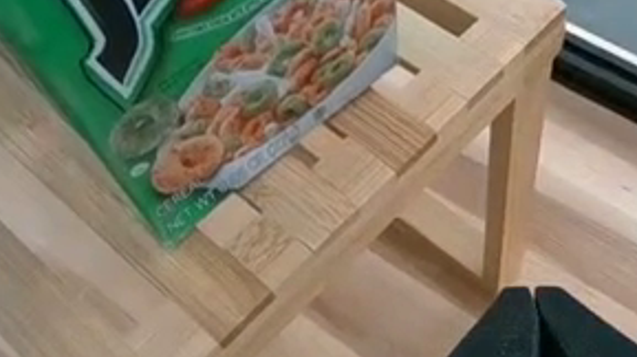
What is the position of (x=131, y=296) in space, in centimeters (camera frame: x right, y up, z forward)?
(-3.9, -2.5, 16.4)

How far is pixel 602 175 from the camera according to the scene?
0.348 meters

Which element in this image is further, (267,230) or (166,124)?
(267,230)

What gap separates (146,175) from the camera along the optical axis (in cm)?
14.8

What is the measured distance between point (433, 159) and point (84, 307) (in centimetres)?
8.5

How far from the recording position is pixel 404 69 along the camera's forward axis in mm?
190

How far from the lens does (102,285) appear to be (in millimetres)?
166

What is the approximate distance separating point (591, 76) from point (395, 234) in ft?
0.444

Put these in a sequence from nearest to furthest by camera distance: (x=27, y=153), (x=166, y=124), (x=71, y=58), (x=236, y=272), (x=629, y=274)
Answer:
(x=71, y=58), (x=166, y=124), (x=236, y=272), (x=27, y=153), (x=629, y=274)

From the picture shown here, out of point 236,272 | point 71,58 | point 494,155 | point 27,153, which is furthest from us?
point 494,155

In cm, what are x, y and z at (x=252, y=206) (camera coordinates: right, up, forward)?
(-1.4, -0.6, 17.1)

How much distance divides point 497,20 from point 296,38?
6.9 cm

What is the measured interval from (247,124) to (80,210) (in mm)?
47

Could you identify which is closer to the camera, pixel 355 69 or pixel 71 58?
pixel 71 58

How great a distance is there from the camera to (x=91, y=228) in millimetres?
175

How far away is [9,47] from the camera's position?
0.376 ft

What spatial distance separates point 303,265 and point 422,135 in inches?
1.68

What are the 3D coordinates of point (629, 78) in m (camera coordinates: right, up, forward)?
(0.165, 0.054, 0.359)

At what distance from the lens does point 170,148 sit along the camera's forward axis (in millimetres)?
148

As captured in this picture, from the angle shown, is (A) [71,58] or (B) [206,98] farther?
(B) [206,98]

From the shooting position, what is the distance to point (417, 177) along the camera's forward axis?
0.180 m

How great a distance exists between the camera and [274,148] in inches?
6.78

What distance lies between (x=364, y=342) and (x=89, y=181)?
175mm
